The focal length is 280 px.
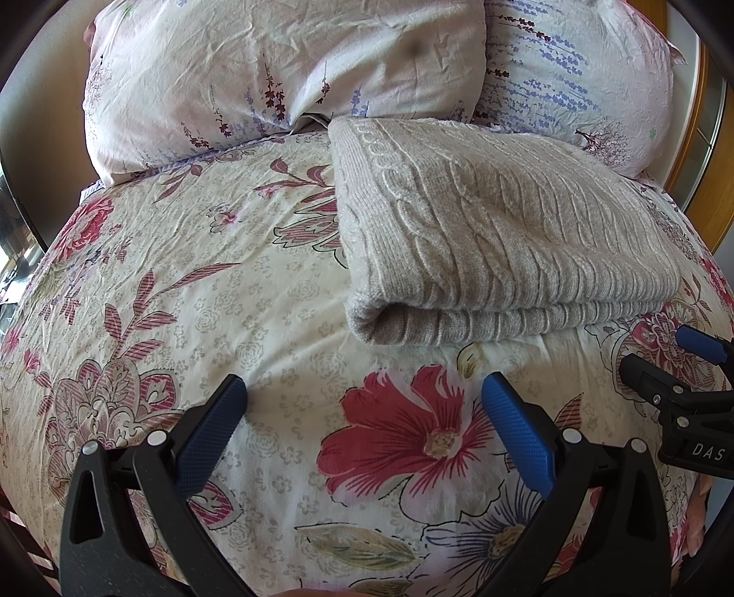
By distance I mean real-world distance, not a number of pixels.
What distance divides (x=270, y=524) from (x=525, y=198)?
17.7 cm

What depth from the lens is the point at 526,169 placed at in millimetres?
127

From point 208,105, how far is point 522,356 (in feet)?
1.068

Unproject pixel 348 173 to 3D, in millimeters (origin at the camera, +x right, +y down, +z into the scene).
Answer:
(-8, -61, 127)

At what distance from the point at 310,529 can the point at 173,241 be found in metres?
0.196

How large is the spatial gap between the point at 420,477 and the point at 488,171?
13.2 centimetres

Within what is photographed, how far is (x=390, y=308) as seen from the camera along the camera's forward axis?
0.343 feet

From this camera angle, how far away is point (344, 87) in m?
0.214

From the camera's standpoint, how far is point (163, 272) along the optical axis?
0.147m

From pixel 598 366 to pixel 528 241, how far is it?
0.269 ft

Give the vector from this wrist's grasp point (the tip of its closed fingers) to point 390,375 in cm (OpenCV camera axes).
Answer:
(1.0, -0.4, -2.2)

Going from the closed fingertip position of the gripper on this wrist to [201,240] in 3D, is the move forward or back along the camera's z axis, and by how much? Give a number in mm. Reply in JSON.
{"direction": "forward", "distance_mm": 36}

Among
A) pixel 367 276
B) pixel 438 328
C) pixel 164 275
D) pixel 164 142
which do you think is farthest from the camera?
pixel 164 142

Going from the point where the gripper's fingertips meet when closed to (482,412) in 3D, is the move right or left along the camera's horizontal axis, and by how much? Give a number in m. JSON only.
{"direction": "right", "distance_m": 0.047}

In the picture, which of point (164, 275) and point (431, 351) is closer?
point (431, 351)

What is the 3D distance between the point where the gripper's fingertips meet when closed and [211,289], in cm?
9.3

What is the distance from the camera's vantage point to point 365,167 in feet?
0.388

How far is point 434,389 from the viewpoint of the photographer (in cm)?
10.6

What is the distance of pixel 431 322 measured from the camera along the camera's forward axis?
4.30 inches

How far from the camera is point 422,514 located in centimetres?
7.5

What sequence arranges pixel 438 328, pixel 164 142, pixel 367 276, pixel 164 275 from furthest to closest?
pixel 164 142 > pixel 164 275 > pixel 438 328 > pixel 367 276

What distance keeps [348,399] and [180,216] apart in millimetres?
199

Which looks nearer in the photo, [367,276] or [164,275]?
[367,276]

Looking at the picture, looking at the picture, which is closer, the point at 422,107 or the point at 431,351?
the point at 431,351

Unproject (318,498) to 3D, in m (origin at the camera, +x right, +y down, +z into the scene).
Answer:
(-0.016, 0.069, 0.079)

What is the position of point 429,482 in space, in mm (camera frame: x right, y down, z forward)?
(23, 65, 83)

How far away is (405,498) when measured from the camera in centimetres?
7.9
